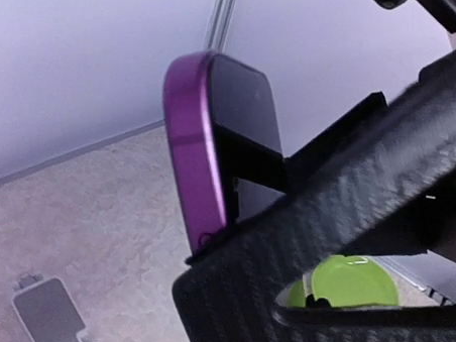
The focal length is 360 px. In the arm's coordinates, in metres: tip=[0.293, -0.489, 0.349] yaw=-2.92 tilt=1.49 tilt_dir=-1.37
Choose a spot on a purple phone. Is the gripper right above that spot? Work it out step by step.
Purple phone: at (204, 121)
Where the gripper would land: below the picture
Offset right in the picture: about -0.030 m
Offset up in the picture: about -0.005 m, ignoring height (the point only appears above the landing spot because of the viewpoint)
Picture right, in the arm's axes = (cos(yaw), sin(yaw)) = (cos(-2.92), sin(-2.92)) = (-0.976, -0.220)
Picture up, in the arm's axes = (-sin(yaw), cos(yaw)) = (0.220, -0.976)
Move = offset right * picture right + offset up * picture up = -0.030 * (-0.976, -0.220) + (-0.005) * (0.220, -0.976) = (0.028, 0.011) m
Goal = tip + move = (0.293, -0.489) + (0.028, 0.011) = (0.321, -0.478) m
Distance to move = sqrt(0.028^2 + 0.011^2) = 0.030 m
Lined up (within 0.02 m)? 0.030 >= 0.02, so no
